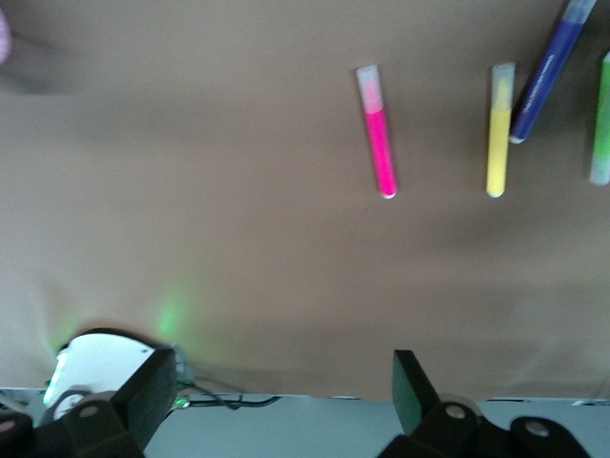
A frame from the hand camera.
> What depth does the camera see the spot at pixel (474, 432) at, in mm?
97 mm
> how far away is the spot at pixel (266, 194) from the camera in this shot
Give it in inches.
15.0 in
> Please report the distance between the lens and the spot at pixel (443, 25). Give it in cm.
26.7 cm
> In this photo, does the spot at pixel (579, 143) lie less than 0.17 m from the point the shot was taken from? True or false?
false
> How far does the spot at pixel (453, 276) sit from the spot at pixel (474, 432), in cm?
39.6 cm
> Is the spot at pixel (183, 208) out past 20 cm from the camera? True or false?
true
